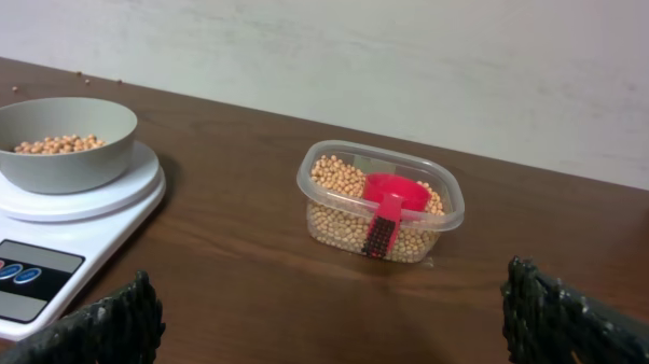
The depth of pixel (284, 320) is 274 mm.
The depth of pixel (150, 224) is 338 mm.
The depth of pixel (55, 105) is 339 mm.
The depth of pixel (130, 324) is 83 mm.
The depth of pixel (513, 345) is 84 mm.
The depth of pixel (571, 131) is 576 mm.
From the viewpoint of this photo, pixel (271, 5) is 529 mm away.
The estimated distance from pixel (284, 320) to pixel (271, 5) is 458 mm.
